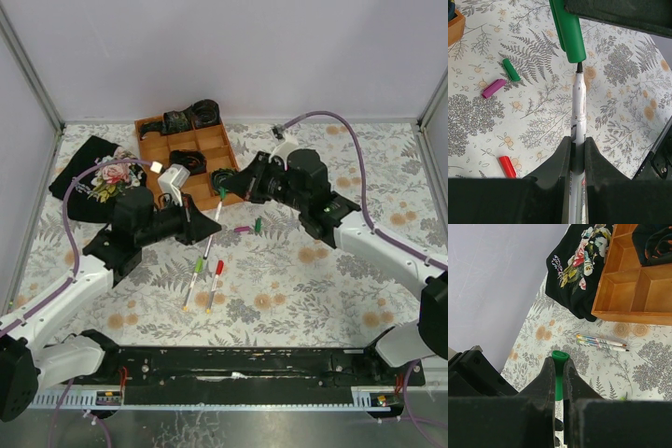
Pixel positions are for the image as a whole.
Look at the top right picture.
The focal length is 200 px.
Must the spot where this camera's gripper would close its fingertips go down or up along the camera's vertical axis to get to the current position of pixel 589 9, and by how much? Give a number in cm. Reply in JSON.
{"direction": "up", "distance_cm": 7.2}

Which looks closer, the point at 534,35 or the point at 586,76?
the point at 534,35

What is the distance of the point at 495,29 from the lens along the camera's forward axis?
14.48 inches

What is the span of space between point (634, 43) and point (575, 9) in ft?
1.784

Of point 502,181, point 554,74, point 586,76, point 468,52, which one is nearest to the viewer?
point 502,181

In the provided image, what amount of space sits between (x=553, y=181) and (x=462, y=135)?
26.3 cm

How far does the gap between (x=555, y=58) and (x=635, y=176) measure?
312 millimetres

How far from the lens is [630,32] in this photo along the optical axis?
22.72 inches

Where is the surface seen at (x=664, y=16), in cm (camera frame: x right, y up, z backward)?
(5.8, 5.4, -10.6)

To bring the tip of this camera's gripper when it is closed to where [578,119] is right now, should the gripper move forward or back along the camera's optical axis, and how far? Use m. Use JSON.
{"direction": "back", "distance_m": 0.028}

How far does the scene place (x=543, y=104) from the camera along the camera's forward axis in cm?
37.2

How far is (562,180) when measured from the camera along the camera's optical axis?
0.071 metres

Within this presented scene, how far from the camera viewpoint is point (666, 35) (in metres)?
0.105

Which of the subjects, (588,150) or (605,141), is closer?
(588,150)

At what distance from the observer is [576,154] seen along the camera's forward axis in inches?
4.81

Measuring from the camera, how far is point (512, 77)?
35.0 cm

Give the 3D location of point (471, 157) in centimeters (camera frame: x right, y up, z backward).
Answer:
(-12.3, -6.5, -29.4)

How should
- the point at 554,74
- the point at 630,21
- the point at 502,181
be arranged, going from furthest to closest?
1. the point at 554,74
2. the point at 630,21
3. the point at 502,181

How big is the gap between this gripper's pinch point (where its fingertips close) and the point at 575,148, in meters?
0.026

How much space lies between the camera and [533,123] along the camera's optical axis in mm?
353

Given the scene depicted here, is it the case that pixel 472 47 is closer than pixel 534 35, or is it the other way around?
pixel 472 47

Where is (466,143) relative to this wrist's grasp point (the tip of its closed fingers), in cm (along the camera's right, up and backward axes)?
(-14.4, -2.4, -14.8)

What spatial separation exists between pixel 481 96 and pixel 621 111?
0.306 metres

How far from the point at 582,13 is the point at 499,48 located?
29.3cm

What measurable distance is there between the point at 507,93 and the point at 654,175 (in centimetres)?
38.2

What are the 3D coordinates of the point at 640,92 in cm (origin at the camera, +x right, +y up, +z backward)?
(21.6, 5.4, -52.3)

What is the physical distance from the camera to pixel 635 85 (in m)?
0.522
